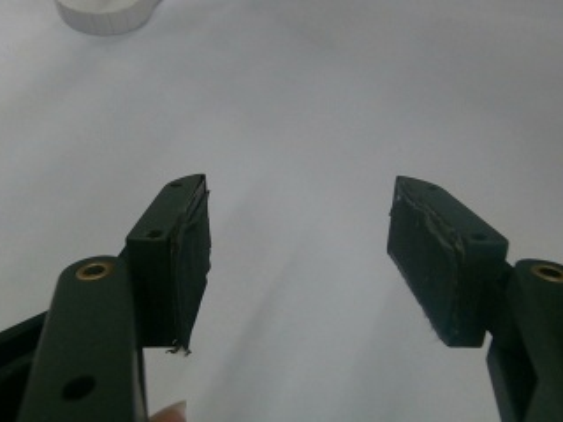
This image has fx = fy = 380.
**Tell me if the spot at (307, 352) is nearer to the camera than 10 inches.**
yes

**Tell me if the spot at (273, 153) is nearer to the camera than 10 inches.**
yes

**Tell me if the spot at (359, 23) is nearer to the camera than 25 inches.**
yes

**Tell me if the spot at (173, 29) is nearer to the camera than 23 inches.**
yes

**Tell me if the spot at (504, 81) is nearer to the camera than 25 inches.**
yes

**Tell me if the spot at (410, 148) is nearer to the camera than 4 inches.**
no

